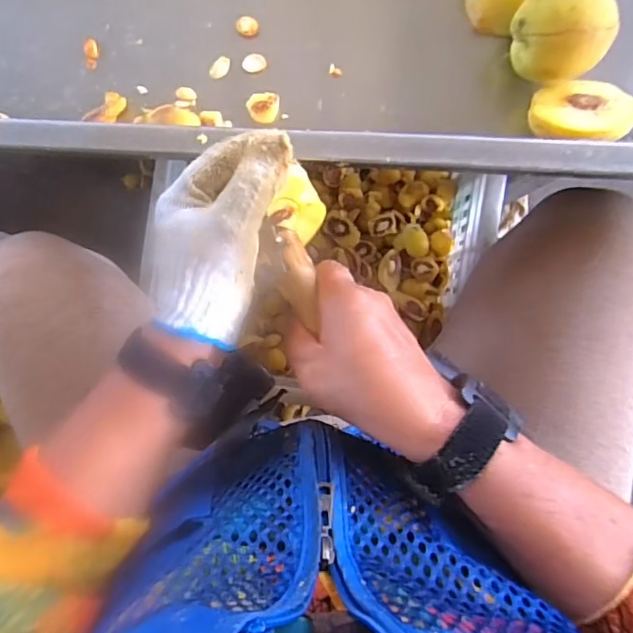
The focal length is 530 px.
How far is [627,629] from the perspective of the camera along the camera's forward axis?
0.830 feet

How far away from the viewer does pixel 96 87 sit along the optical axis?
1.339ft

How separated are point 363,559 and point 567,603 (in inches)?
3.73

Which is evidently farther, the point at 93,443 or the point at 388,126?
the point at 388,126

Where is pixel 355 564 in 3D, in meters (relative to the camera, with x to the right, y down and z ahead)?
(0.016, 0.113, 0.245)

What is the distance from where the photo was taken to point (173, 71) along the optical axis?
413 millimetres

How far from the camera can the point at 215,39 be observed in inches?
16.12

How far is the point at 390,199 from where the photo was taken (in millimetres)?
660

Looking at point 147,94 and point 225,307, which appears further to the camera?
point 147,94

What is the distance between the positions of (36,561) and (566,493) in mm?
265

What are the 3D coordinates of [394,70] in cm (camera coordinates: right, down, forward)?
(6.1, -19.9, 43.4)

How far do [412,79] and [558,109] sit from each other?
116 mm

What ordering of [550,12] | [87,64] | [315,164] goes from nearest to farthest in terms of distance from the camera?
[550,12] < [87,64] < [315,164]

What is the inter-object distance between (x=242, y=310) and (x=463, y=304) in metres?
0.24

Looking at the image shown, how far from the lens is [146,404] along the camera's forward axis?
28.7 centimetres

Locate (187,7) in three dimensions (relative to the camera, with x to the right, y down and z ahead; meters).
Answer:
(-0.105, -0.248, 0.411)

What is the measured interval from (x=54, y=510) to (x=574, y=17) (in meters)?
0.43

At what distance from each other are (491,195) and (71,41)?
40.5cm

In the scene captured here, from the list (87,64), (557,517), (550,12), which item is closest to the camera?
(557,517)

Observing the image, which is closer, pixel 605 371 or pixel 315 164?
pixel 605 371

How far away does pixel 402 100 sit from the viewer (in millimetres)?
437

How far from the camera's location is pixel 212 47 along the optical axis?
41.1 cm

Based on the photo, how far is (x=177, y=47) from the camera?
0.41 meters
